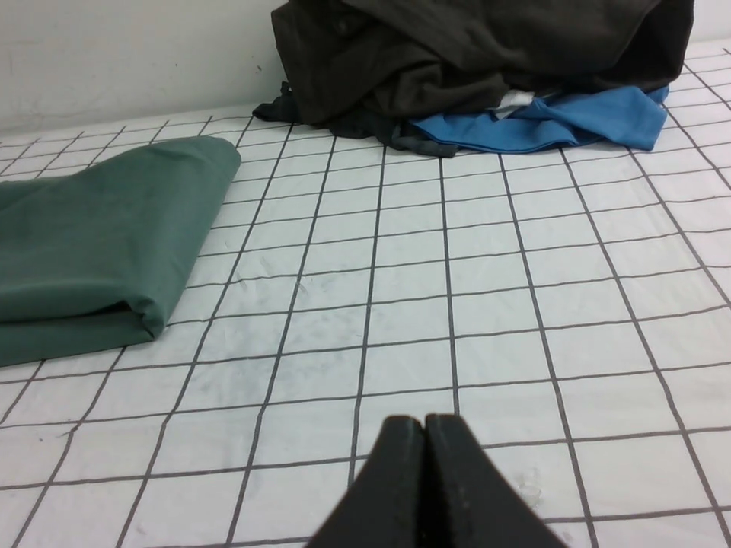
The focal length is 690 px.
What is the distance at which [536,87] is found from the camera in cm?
62.3

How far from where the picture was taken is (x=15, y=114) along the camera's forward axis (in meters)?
0.793

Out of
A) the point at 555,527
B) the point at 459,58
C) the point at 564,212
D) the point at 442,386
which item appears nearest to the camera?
the point at 555,527

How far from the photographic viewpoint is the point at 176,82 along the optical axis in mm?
761

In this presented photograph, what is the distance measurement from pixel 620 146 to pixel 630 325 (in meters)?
0.242

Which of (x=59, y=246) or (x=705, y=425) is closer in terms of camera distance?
(x=705, y=425)

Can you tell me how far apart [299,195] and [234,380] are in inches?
9.16

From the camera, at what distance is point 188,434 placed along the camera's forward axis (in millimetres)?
353

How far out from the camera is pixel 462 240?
467mm

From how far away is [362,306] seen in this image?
42.1cm

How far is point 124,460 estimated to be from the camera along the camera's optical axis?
0.346 metres

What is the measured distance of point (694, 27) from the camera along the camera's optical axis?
30.35 inches

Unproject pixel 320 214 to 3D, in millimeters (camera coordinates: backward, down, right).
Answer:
(-541, -47, -35)

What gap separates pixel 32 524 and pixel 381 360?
0.181m

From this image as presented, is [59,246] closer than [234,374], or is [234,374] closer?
[234,374]

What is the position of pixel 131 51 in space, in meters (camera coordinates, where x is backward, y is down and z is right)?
(-0.744, -0.233, -0.244)

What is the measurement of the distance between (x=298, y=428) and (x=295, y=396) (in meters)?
0.025

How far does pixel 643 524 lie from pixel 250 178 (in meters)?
0.461

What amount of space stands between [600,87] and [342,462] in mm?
449

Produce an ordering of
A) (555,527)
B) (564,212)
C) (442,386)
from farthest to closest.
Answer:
1. (564,212)
2. (442,386)
3. (555,527)

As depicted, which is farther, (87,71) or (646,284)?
(87,71)

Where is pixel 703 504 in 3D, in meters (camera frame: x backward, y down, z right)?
(-0.261, 0.089, 0.131)

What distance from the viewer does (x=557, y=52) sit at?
0.595 metres
